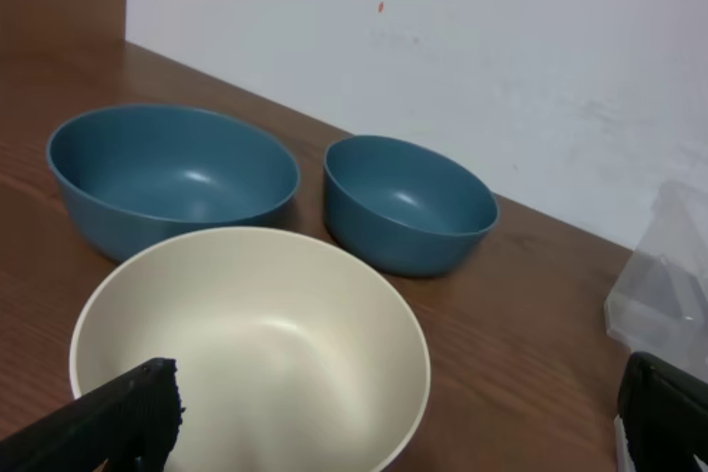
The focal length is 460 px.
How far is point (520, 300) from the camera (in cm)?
43.1
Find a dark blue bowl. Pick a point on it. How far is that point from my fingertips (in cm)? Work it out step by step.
Where the fingertips would meet: at (386, 380), depth ≈ 9.5 cm
Dark blue bowl: at (170, 171), depth ≈ 40.2 cm
Forward = object depth − fingertip depth = 40.2 − 9.5 = 30.7 cm
Right of the fingertips ≈ -19.2 cm
Down from the fingertips ≈ -7.3 cm
Total distance = √(forward² + right² + down²) = √(30.7² + (-19.2)² + (-7.3)²) = 36.9 cm
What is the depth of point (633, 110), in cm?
52.4
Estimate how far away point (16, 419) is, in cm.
22.1
